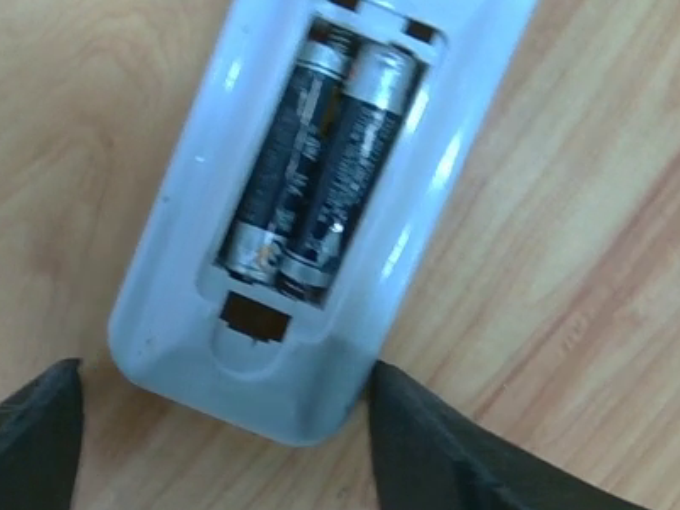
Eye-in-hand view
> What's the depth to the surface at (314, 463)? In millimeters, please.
154 millimeters
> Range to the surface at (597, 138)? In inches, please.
6.0 inches
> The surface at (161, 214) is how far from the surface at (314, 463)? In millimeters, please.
63 millimeters
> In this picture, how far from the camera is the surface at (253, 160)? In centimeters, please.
12.8 centimeters
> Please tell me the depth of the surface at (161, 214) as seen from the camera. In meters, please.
0.129 meters
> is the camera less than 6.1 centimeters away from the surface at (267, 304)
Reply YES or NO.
NO
